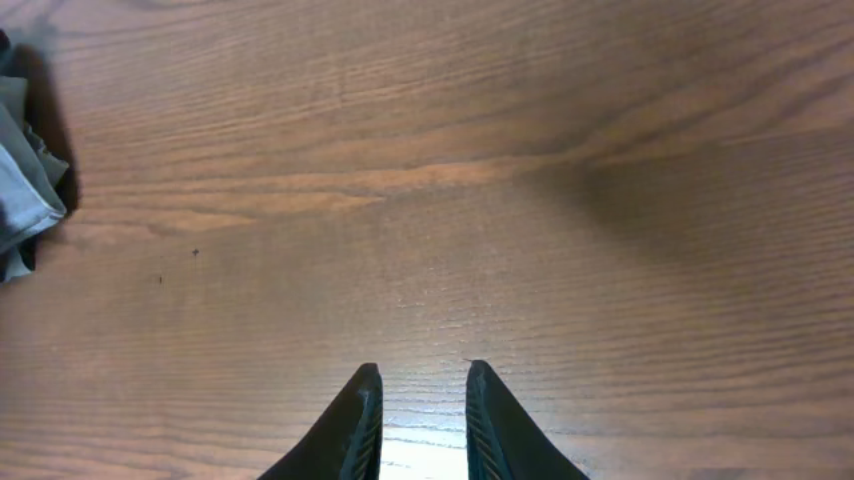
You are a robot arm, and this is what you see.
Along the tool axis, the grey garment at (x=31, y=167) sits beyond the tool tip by 28.5 centimetres.
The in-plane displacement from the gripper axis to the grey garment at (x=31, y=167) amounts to 33.8 centimetres left and 2.6 centimetres down.
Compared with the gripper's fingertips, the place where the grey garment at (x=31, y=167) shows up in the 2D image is higher.
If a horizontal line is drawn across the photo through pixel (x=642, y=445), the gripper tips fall above it.
